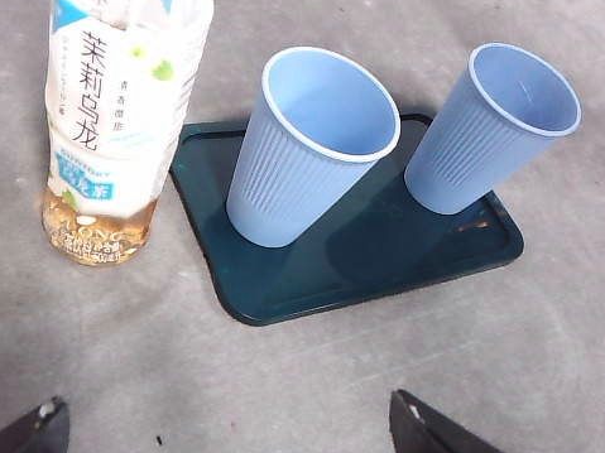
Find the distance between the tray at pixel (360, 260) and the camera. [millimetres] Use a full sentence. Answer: Along the camera's viewing axis, the tray at pixel (360, 260) is 406 mm out.
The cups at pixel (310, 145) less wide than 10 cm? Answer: yes
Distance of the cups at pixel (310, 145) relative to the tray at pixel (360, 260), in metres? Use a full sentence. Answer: The direct distance between the tray at pixel (360, 260) and the cups at pixel (310, 145) works out to 0.135 m.
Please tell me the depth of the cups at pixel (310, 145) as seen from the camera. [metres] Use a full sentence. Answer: The cups at pixel (310, 145) lies at roughly 0.294 m from the camera.
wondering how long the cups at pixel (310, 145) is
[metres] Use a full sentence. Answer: The overall length of the cups at pixel (310, 145) works out to 0.118 m.
